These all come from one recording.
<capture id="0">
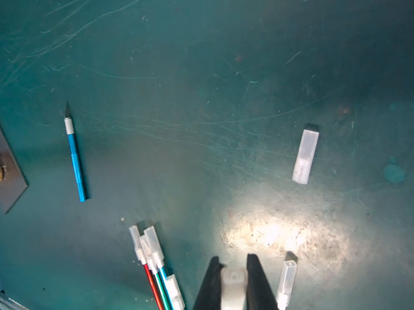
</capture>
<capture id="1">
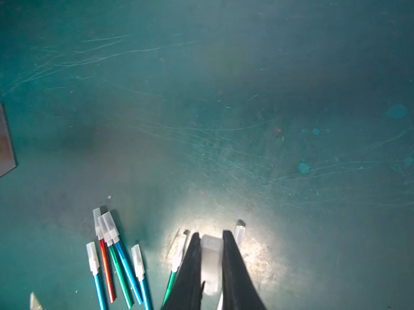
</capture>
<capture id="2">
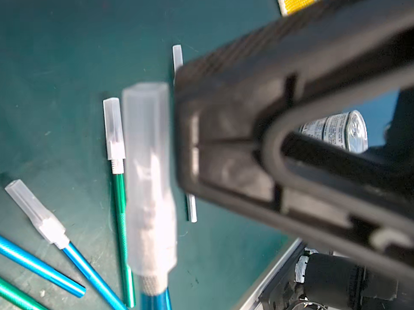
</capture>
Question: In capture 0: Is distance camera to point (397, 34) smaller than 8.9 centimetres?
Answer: nope

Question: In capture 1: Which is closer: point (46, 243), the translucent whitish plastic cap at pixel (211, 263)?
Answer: translucent whitish plastic cap at pixel (211, 263)

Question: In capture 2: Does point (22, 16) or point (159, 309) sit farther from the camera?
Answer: point (22, 16)

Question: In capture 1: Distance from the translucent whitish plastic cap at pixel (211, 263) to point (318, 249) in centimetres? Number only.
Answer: 20.3

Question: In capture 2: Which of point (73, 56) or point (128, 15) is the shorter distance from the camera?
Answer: point (73, 56)

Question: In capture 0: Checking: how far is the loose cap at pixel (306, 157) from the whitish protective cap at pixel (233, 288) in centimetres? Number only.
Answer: 11.6

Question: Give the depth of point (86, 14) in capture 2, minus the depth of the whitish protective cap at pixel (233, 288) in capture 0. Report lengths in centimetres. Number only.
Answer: 10.8

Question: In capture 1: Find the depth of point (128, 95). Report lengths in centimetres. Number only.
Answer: 29.3

